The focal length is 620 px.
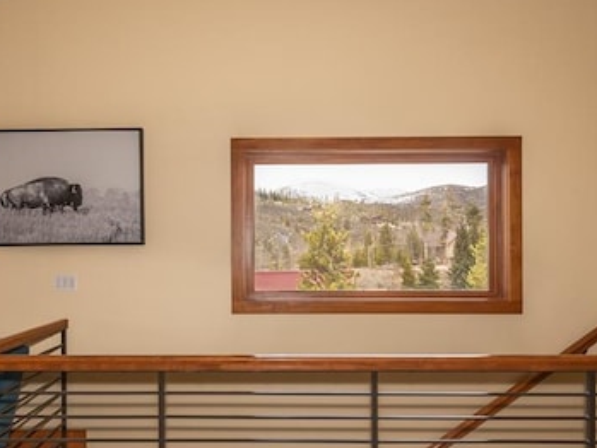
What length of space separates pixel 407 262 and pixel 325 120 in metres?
1.03

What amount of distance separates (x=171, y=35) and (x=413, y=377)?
258 centimetres

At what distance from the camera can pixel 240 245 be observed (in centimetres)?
385

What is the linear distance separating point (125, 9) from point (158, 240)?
56.6 inches

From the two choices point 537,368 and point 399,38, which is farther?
point 399,38

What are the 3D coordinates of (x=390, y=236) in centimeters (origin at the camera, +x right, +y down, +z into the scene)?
(59, 8, 399)

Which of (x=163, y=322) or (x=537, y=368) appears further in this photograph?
(x=163, y=322)

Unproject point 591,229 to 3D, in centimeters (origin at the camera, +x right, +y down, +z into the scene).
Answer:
(179, 4, 388)

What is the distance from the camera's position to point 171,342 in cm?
385

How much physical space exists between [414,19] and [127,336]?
8.66 ft

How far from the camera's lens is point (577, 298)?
3.88 m

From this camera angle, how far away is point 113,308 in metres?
3.85

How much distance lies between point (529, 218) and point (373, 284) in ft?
3.39

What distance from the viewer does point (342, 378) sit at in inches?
150

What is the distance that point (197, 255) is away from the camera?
12.7 ft

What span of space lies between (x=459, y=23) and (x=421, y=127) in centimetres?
68

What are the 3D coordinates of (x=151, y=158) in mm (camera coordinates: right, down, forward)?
(-912, -405, 3863)

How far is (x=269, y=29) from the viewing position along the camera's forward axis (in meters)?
3.89

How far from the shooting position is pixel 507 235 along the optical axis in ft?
12.7

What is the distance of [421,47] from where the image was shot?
153 inches

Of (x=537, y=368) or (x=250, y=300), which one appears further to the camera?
(x=250, y=300)
